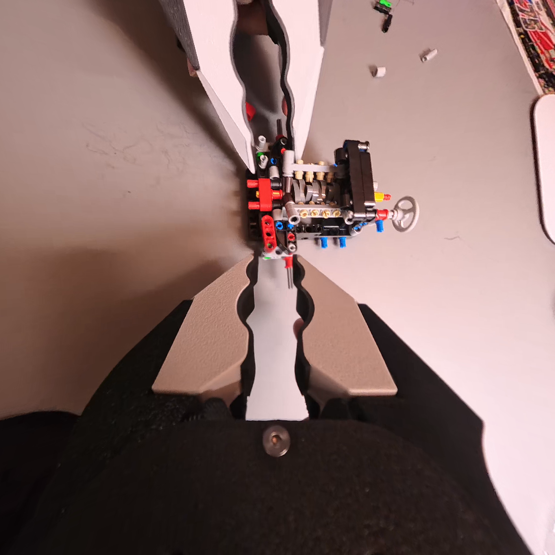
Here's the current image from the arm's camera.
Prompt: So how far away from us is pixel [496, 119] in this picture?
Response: About 23.6 cm

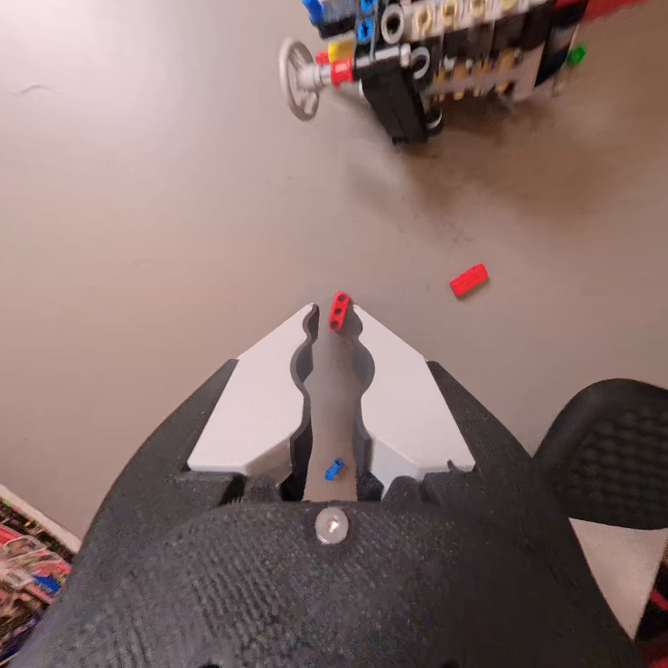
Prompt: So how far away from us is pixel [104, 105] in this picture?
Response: About 12.8 cm

